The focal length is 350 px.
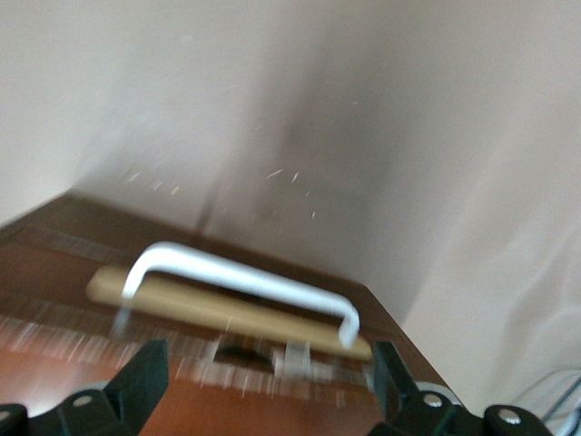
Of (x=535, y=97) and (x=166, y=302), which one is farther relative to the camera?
(x=535, y=97)

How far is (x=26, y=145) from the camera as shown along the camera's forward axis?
12.65 inches

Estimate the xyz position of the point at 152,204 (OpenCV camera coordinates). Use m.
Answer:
(-0.145, -0.018, 0.359)

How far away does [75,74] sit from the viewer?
0.31 metres

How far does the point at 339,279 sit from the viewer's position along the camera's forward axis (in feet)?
1.39

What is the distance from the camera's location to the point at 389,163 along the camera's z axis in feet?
1.30

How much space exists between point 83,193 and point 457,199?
41.5 centimetres

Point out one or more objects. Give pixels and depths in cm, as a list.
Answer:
- handle (241, 282): 24.1 cm

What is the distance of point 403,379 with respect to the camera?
0.389ft

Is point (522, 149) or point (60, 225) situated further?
point (522, 149)

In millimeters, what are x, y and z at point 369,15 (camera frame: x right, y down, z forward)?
(76, -205, 347)

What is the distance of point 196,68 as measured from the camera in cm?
33.0

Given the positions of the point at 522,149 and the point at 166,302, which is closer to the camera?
the point at 166,302

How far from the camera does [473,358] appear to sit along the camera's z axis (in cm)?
51.1

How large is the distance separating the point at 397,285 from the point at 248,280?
26.6 centimetres

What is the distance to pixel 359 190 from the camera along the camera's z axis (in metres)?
0.40

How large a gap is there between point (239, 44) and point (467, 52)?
0.24 meters

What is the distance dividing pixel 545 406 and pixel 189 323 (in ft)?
2.11
